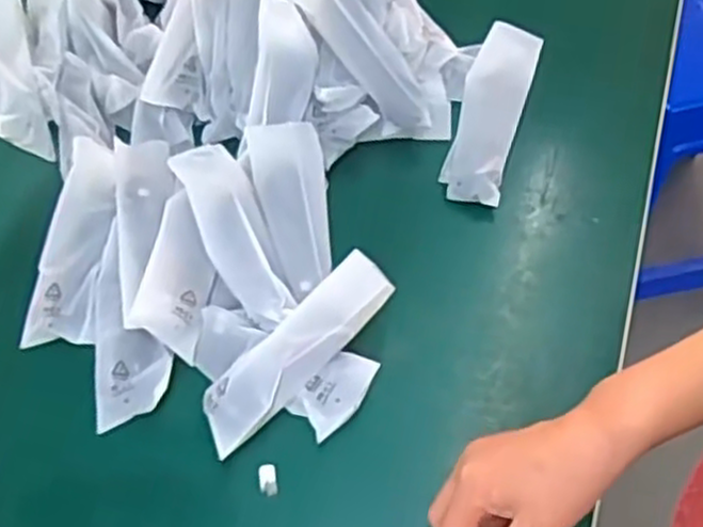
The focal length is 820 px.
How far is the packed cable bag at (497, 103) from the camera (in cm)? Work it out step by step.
Opposite edges: (513, 25), (463, 203)
Actual span ≈ 14.6 cm
Apparent span = √((513 − 463)² + (203 − 25)²) = 185 px
Depth = focal length × actual span / apparent span = 820 × 14.6 / 185 = 64.7 cm
